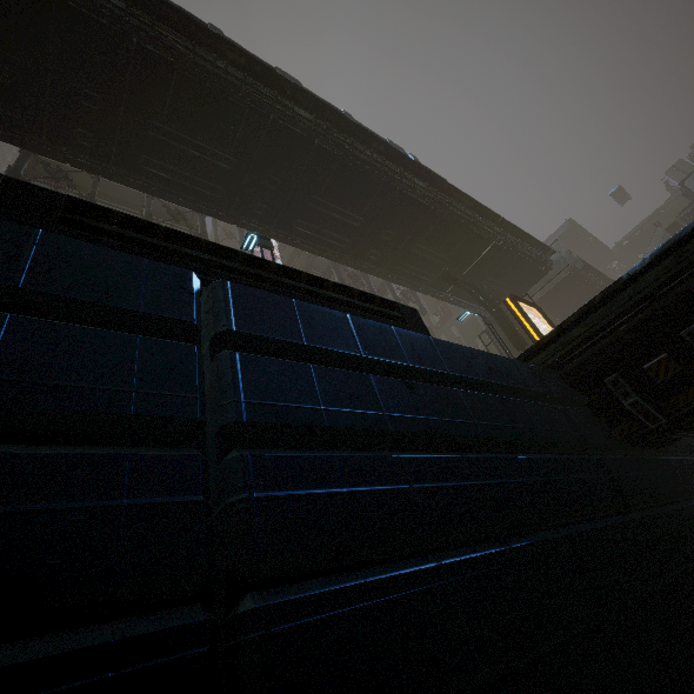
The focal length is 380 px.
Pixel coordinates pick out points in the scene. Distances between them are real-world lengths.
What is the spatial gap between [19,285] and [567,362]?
898 centimetres

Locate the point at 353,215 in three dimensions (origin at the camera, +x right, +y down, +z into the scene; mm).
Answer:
(290, -5856, 16837)

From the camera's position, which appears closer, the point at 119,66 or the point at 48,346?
the point at 48,346

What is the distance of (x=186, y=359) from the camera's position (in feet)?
9.54

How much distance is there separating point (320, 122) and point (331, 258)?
21.4 feet

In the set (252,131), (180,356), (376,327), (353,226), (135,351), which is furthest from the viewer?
(353,226)

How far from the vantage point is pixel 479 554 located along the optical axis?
3.26 metres

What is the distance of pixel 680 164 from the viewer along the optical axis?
161 feet

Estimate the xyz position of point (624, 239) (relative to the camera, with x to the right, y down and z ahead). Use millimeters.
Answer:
(39216, -15263, 53783)

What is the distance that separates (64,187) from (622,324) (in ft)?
86.2

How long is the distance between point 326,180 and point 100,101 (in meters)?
7.70

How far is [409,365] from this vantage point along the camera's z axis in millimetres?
4681

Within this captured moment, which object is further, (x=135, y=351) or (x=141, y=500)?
(x=135, y=351)

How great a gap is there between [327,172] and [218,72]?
4.87m

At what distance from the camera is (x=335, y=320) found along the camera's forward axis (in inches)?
174

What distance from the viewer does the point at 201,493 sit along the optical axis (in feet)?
7.64

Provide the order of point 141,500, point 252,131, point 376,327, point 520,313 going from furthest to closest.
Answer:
point 520,313, point 252,131, point 376,327, point 141,500

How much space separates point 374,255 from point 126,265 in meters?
16.5

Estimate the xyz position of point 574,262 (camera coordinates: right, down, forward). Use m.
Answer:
(16.68, -6.18, 27.79)

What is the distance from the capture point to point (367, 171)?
15424 millimetres

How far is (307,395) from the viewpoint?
337 cm

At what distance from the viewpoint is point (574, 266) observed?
97.0 feet

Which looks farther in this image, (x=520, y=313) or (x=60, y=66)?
(x=520, y=313)
